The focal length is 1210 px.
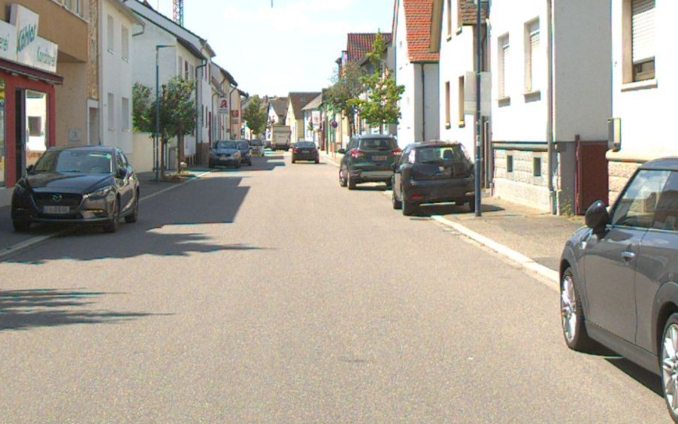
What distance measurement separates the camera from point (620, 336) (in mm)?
8158

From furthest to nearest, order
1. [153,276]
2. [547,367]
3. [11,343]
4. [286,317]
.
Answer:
1. [153,276]
2. [286,317]
3. [11,343]
4. [547,367]

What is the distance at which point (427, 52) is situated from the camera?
175ft

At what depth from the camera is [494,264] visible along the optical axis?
1545cm

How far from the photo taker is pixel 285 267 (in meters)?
14.6

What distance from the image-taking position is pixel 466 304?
11427mm

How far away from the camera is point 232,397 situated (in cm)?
741

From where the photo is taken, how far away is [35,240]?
769 inches

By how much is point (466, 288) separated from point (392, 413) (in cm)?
598

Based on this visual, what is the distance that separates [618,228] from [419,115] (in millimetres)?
45538

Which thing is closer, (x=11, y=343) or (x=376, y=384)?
(x=376, y=384)

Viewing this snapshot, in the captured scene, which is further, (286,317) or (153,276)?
(153,276)

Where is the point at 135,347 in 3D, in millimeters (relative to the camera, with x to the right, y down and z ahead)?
(-1496, 948, 8991)

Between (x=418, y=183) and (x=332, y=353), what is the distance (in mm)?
17125

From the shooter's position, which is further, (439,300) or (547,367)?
(439,300)

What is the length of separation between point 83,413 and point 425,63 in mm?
47189

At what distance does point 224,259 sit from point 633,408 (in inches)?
356

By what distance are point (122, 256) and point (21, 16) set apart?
1343 cm

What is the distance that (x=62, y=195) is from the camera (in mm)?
20531

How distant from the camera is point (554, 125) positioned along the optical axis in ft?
77.5

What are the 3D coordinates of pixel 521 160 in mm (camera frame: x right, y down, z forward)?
(4158, -1125, 27776)

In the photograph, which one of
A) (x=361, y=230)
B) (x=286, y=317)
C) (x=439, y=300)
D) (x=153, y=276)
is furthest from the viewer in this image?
(x=361, y=230)

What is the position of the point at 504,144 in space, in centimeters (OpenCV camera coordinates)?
(406, -157, 2971)
